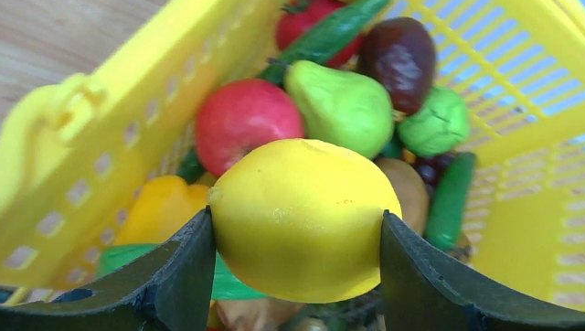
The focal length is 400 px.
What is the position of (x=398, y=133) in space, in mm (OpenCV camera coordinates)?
(105, -31, 387)

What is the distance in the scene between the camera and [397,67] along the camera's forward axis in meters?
0.326

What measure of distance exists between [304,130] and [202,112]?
74 millimetres

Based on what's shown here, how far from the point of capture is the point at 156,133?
0.218m

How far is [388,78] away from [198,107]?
15.8cm

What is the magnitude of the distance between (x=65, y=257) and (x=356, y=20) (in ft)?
0.793

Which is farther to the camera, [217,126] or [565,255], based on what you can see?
[565,255]

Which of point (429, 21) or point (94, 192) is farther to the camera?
point (429, 21)

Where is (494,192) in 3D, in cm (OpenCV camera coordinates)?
(20.4, 2.7, 38.9)

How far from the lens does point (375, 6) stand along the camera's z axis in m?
0.290

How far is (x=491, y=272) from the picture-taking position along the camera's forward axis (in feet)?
1.080

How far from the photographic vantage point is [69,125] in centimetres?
13.2

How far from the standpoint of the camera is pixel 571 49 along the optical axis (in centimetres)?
31.3

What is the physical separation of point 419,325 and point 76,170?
129 mm

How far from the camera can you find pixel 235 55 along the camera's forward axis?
27.8cm

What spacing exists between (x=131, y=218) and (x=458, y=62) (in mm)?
314

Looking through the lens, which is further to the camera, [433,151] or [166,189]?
[433,151]

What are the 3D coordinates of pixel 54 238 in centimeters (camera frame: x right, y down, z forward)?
(-10.0, 3.1, 16.7)

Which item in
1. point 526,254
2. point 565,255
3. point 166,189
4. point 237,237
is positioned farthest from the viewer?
point 526,254

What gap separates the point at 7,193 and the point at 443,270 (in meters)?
0.125

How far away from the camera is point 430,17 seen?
0.351 metres

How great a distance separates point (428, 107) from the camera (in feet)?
1.198

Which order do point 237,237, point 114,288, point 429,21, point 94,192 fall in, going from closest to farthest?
point 114,288
point 237,237
point 94,192
point 429,21
